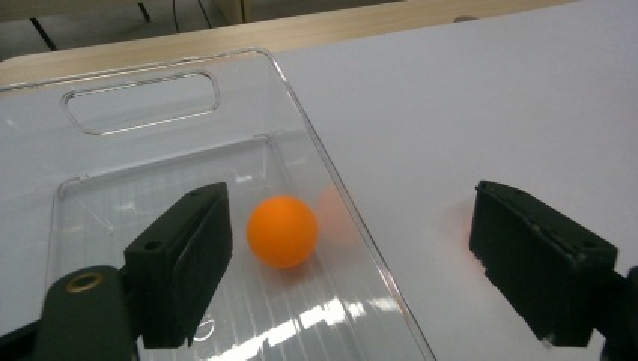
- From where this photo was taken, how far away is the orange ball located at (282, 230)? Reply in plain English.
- Its depth is about 17.2 cm.
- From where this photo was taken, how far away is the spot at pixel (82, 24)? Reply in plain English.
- Its depth is about 150.1 cm.
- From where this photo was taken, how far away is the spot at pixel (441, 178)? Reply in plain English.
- Its depth is about 25.1 cm.
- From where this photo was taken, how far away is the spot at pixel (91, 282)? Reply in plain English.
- Its depth is about 6.1 cm.
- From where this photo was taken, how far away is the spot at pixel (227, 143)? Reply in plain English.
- Its depth is about 25.6 cm.
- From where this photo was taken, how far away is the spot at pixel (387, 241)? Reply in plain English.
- Its depth is about 21.6 cm.
